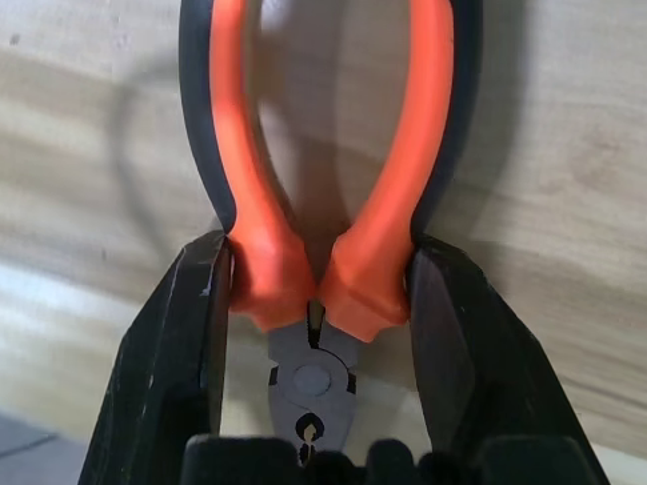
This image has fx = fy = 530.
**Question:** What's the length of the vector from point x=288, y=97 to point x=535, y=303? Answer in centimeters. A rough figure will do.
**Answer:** 8 cm

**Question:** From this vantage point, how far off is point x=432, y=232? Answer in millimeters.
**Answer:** 128 mm

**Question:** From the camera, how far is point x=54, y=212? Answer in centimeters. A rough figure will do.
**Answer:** 13 cm

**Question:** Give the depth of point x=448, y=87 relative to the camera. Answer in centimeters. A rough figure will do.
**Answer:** 10 cm

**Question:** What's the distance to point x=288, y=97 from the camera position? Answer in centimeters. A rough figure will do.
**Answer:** 12 cm

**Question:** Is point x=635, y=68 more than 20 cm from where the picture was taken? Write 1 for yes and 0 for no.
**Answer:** 0

